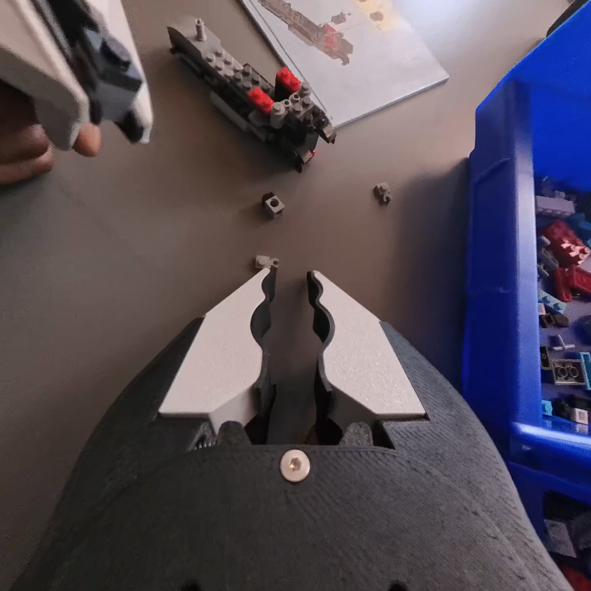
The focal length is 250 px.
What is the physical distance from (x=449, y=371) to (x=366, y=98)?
8.25 inches

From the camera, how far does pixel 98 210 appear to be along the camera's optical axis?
14.6cm

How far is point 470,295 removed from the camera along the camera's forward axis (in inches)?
5.46

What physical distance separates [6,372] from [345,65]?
295 mm

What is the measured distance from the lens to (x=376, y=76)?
0.198 metres

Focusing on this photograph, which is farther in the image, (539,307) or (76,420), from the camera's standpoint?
(539,307)

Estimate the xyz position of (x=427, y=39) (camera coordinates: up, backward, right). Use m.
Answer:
(0.223, -0.216, 0.115)

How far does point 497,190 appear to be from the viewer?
0.139m

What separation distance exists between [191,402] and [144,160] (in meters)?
0.161

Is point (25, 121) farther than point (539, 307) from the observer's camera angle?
No

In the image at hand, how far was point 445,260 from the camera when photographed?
0.176 m

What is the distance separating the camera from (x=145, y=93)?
2.56 inches

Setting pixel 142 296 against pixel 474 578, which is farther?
pixel 142 296

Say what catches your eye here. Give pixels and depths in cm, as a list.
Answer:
- part-built lego model (256, 98): 14.4 cm
- small dark blue brick (117, 68): 5.1 cm
- instruction booklet (351, 48): 20.0 cm
- blue bin (499, 256): 12.8 cm

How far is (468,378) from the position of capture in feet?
0.439

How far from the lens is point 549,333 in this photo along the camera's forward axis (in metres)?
0.172

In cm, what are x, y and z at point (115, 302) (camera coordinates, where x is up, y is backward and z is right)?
(-0.4, -13.8, -10.0)

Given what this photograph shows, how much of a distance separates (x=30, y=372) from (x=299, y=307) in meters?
0.142
